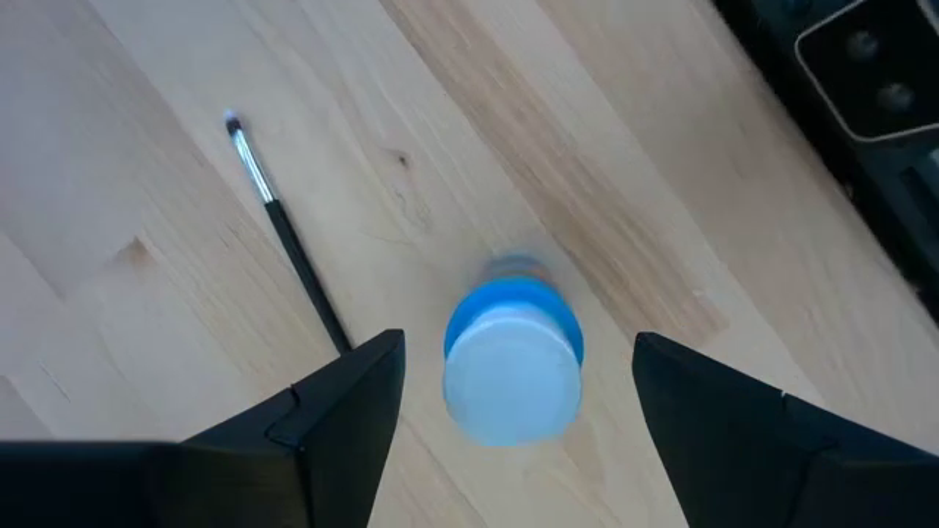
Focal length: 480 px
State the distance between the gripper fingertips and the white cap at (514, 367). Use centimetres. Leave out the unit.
2.0
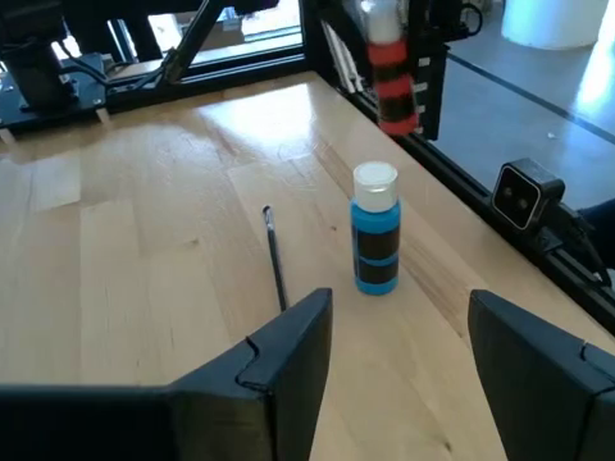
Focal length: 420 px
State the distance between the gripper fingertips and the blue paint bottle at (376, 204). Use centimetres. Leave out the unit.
15.3
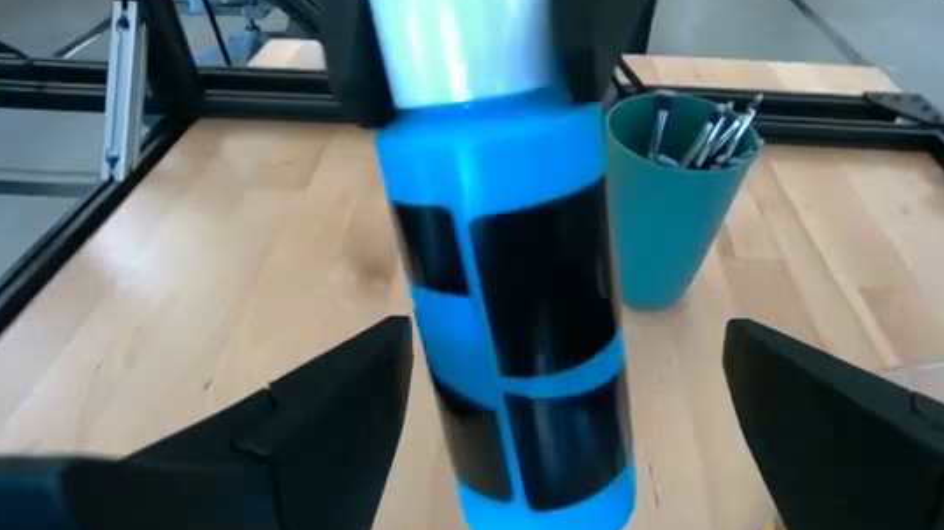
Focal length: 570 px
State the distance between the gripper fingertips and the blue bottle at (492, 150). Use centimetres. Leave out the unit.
5.1
